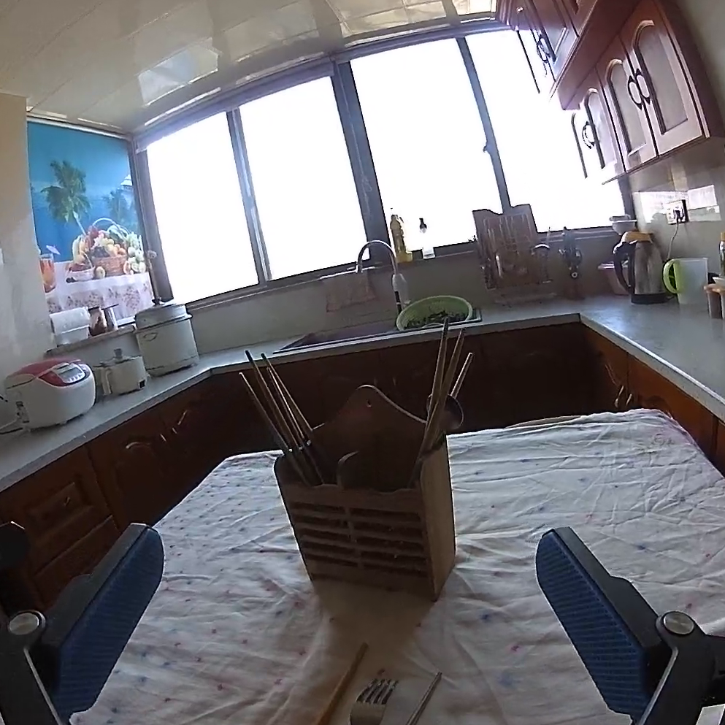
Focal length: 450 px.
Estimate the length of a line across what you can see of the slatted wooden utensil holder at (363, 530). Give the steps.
Actual span: about 18.8 cm
Opposite edges: (354, 391), (372, 585)
Span in the image = sqrt((372 - 354)^2 + (585 - 391)^2) = 195 px
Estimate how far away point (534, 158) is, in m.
1.861
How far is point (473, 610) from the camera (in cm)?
34.8
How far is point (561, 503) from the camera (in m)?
0.467
